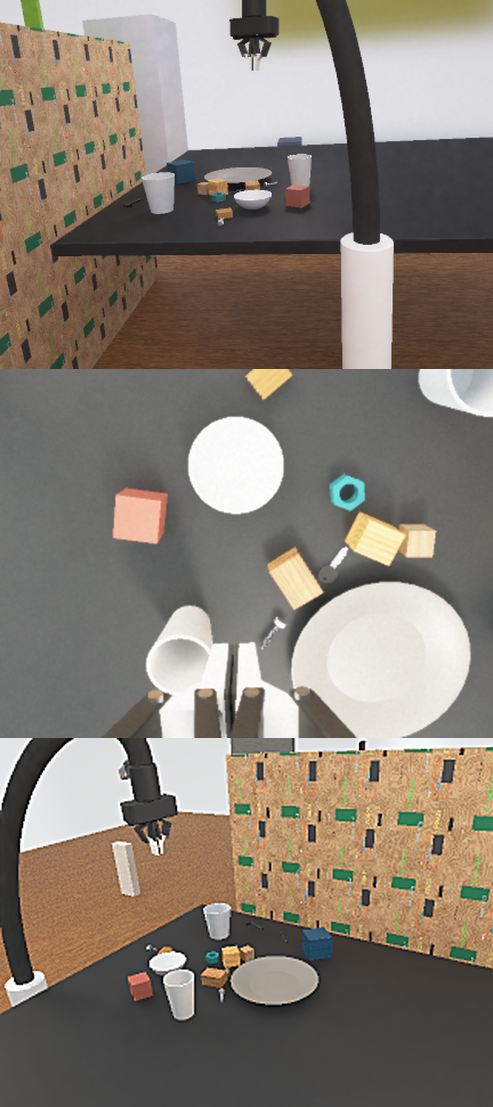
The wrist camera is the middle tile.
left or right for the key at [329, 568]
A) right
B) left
A)

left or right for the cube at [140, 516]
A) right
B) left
B)

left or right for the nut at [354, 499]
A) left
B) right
B)

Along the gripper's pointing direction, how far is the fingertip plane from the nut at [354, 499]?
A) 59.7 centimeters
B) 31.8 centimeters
B)

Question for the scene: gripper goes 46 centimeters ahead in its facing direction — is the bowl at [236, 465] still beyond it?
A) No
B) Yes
A)

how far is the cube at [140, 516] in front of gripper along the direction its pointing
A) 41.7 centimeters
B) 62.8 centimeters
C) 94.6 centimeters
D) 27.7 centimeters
D)

